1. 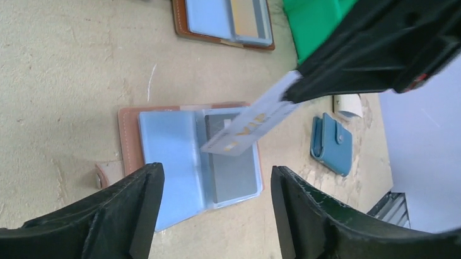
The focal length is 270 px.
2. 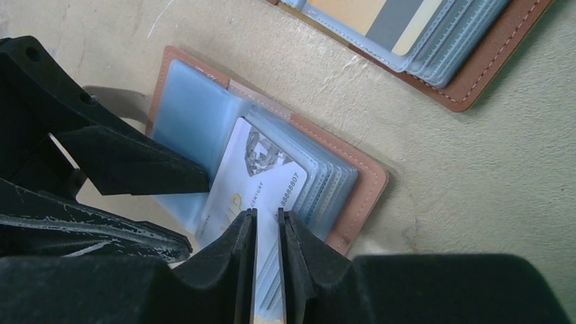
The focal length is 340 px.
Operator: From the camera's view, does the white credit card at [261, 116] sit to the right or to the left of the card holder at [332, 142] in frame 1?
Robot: left
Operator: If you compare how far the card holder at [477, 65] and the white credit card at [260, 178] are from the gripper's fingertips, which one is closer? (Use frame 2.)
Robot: white credit card
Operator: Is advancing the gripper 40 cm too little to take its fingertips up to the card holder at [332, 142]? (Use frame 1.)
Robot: No.
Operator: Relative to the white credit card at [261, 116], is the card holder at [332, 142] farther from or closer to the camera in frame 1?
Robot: farther
